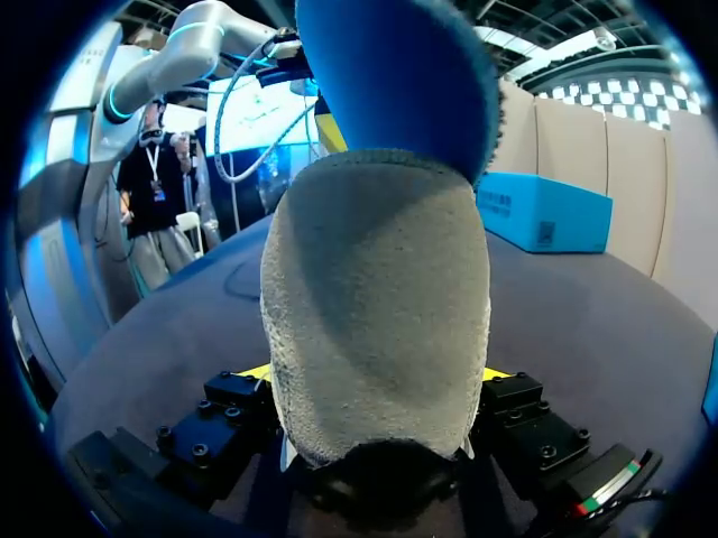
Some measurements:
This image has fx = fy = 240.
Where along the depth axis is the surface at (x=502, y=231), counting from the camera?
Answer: 44.7 cm.
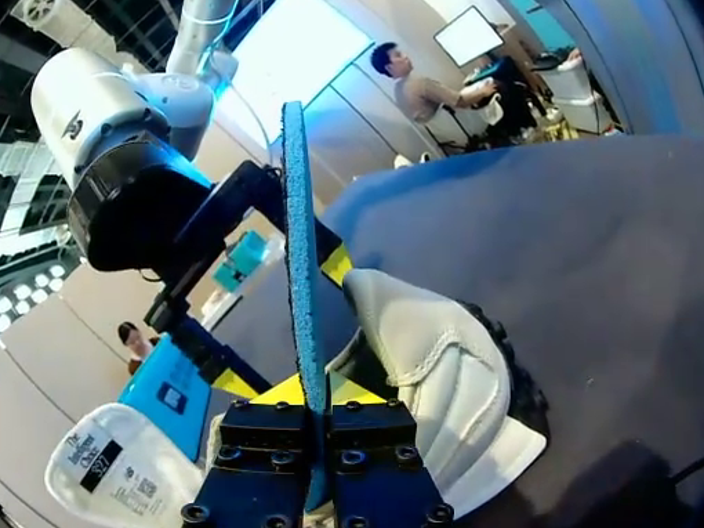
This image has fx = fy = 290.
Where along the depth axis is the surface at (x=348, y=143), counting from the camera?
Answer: 202.1 cm.
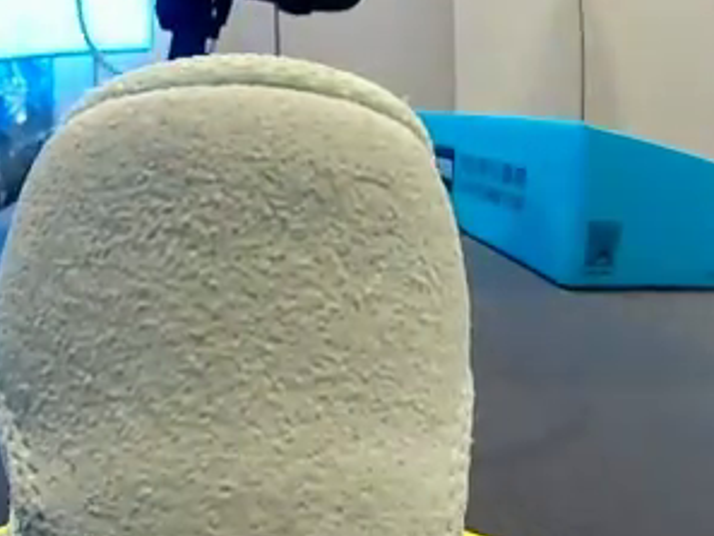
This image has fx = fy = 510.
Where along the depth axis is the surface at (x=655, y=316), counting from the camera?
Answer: 38.1 cm.
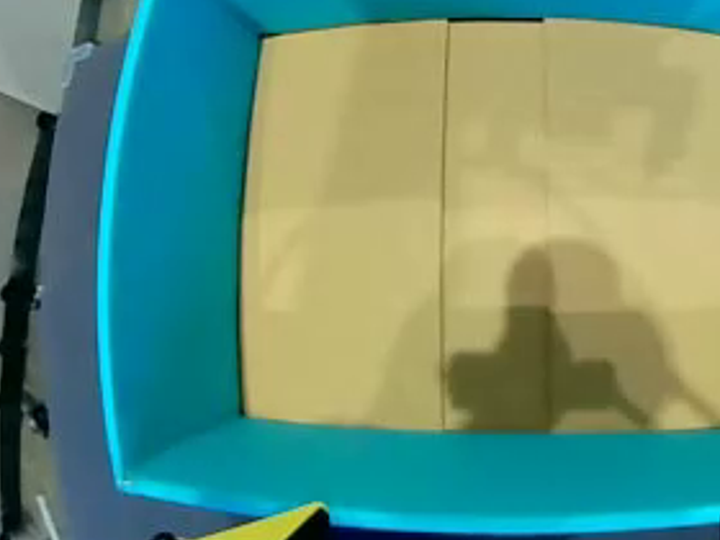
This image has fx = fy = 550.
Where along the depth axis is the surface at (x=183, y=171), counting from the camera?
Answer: 32.1 cm.
